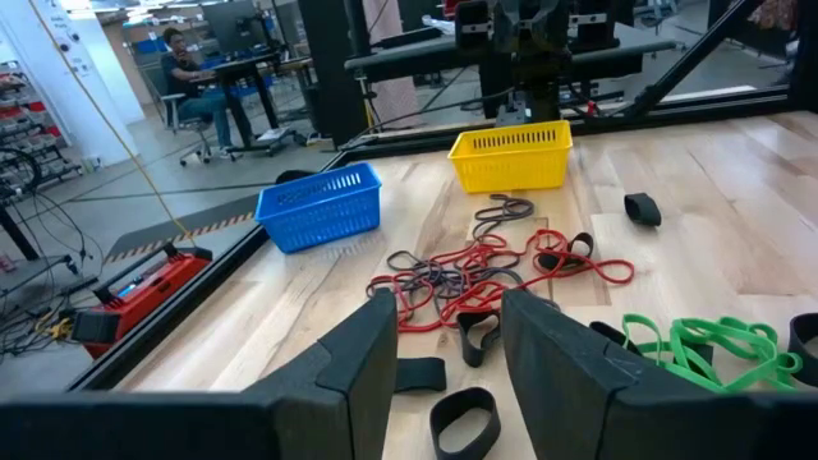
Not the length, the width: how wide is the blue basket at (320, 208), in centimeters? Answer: My estimate is 13.6 cm.
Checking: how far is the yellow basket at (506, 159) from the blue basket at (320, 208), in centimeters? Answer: About 23.4 cm apart.
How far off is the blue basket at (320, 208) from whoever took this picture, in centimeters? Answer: It's 48.1 cm away.
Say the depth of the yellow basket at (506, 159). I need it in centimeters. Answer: 51.1 cm, roughly.
